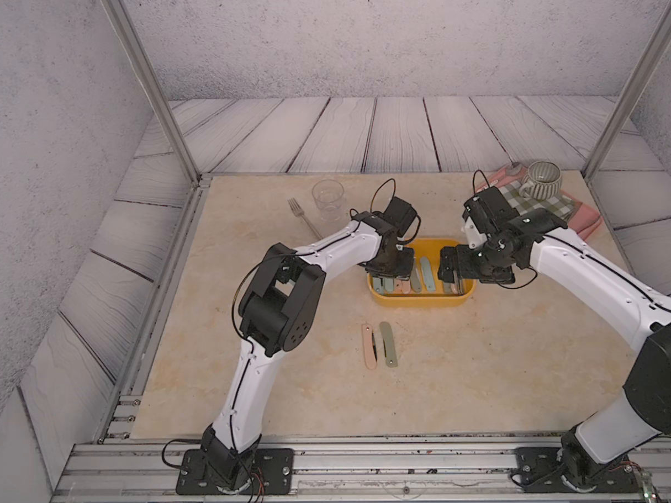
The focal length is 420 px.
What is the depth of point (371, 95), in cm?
107.9
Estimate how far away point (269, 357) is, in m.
0.581
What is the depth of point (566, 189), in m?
1.202
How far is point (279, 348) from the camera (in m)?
0.573
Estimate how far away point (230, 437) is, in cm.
62.8
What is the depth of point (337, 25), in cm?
93.9
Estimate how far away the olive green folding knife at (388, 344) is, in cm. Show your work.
Edge pixels: (383, 321), (393, 366)
Actual span ~ 9.8 cm
Span in the image = sqrt((393 - 383)**2 + (366 - 321)**2) = 46 px
Depth = focal length * actual span / span in the image = 420 * 9.8 / 46 = 89.5 cm
